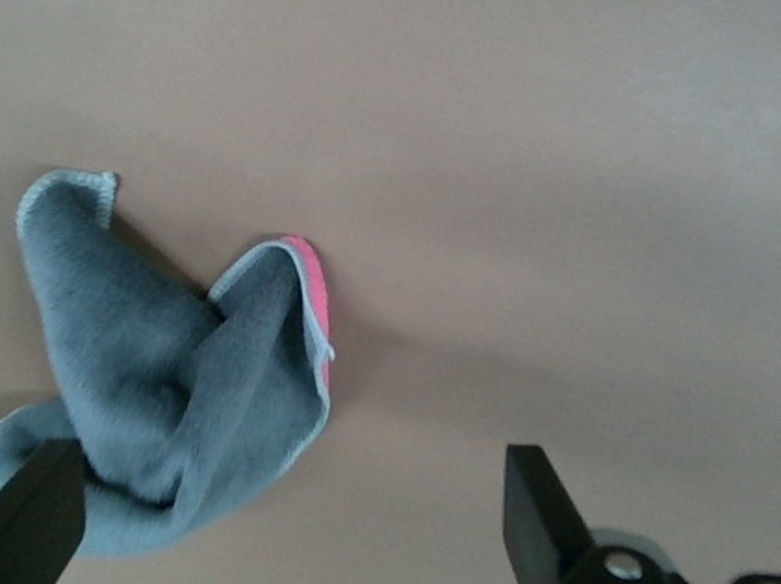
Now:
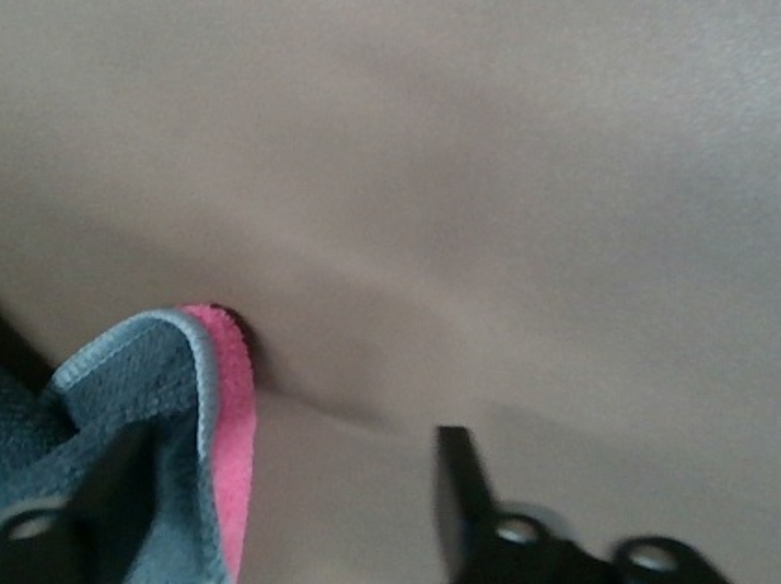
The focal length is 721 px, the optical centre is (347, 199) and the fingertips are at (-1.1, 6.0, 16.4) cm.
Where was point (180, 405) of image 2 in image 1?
[287, 288]
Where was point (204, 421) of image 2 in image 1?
[304, 293]
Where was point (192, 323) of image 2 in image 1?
[287, 244]
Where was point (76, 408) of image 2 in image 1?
[225, 308]
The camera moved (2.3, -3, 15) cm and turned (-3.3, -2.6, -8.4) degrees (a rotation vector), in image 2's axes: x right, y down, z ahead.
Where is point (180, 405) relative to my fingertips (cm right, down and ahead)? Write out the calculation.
In image 1: (287, 288)
Lens distortion: small
Without the rotation = (287, 288) rotated by (3.3, 2.6, 8.4) degrees = (311, 239)
Disparity in y = 239 - 405 = -166 px
Pixels from centre = 239 - 199 = 40 px
Depth = (focal length × move down - pixels from centre × move ahead) / disparity = (721 × (-3) - 40 × 15) / (-166) = (-2163 - 600) / (-166) = -2763 / (-166) = 16.6 cm
Right of the camera = (x - centre x) × depth / focal length = (180 - 347) × 16.6 / 721 = -3.8 cm
Down from the camera = (y - centre y) × depth / focal length = (405 - 199) × 16.6 / 721 = 4.7 cm
Offset = (right, down, depth) - fingertips = (-3.8, 4.7, 16.6) - (-1.1, 6.0, 16.4) = (-2.7, -1.3, 0.2) cm
Between the fingers? maybe
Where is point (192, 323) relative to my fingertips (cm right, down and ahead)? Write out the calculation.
In image 1: (287, 244)
Lens distortion: small
Without the rotation = (287, 244) rotated by (3.3, 2.6, 8.4) degrees = (317, 196)
Disparity in y = 196 - 323 = -127 px
Pixels from centre = 196 - 199 = -3 px
Depth = (focal length × move down - pixels from centre × move ahead) / disparity = (721 × (-3) - (-3) × 15) / (-127) = (-2163 - (-45)) / (-127) = -2118 / (-127) = 16.7 cm
Right of the camera = (x - centre x) × depth / focal length = (192 - 347) × 16.7 / 721 = -3.6 cm
Down from the camera = (y - centre y) × depth / focal length = (323 - 199) × 16.7 / 721 = 2.9 cm
Offset = (right, down, depth) - fingertips = (-3.6, 2.9, 16.7) - (-1.1, 6.0, 16.4) = (-2.5, -3.1, 0.3) cm
Between the fingers? no
